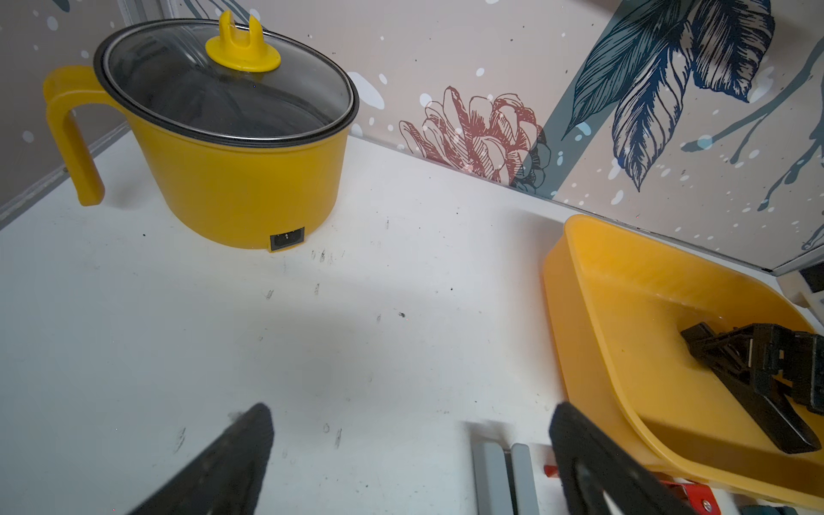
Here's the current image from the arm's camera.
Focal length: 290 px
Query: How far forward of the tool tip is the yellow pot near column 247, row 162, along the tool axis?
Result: 5.4in
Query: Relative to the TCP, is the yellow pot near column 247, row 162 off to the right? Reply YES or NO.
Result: NO
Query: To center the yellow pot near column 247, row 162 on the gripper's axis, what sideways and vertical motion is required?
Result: left 4.3in; up 2.0in
